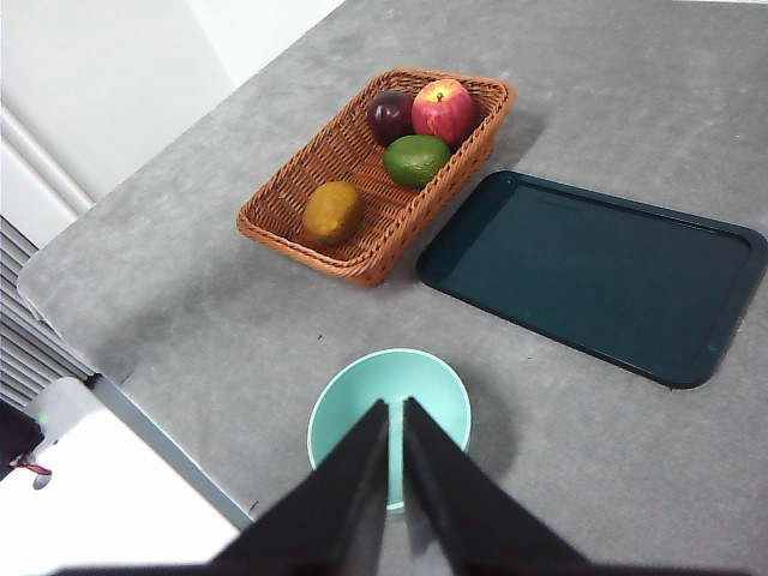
The separation between the fingertips and the dark tray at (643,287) measures 15 inches.
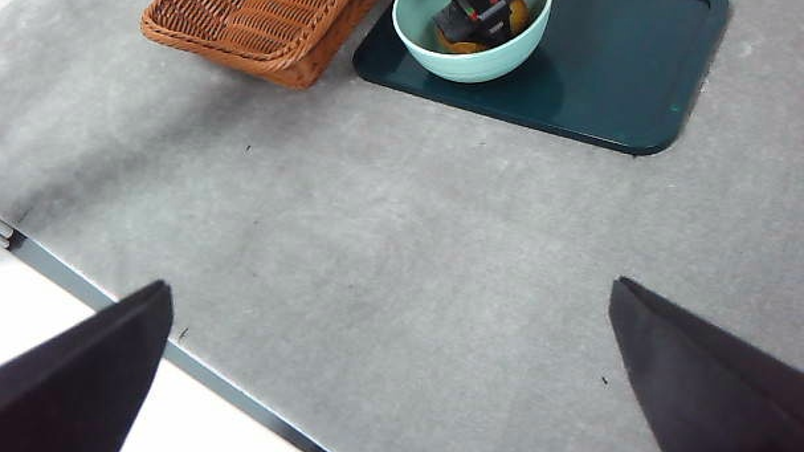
The separation between the fingertips and the dark tray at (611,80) measures 14 inches.
